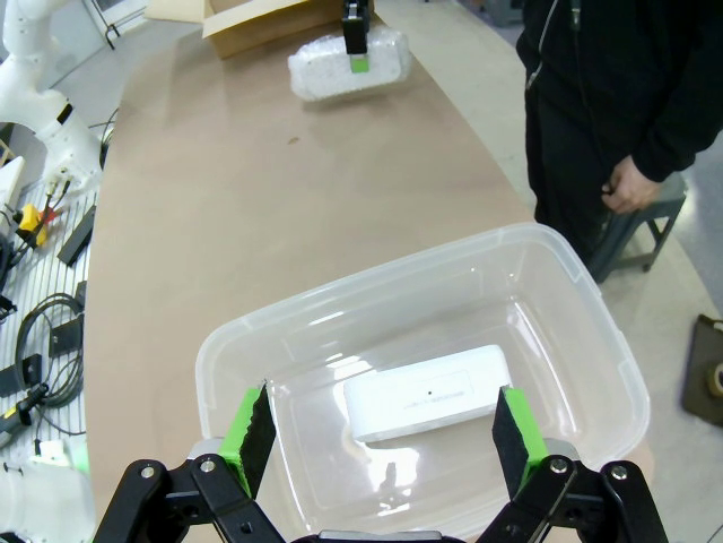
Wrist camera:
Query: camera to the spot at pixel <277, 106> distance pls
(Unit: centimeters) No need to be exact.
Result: about 62 centimeters
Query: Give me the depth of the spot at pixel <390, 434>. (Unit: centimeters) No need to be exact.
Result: about 31 centimeters
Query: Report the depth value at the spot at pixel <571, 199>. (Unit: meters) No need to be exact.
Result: about 0.69 meters
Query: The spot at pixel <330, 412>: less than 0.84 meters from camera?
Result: yes
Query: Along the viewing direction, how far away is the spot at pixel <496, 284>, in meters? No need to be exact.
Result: about 0.38 meters
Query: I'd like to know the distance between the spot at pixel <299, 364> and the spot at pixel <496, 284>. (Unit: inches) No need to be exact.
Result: about 8 inches
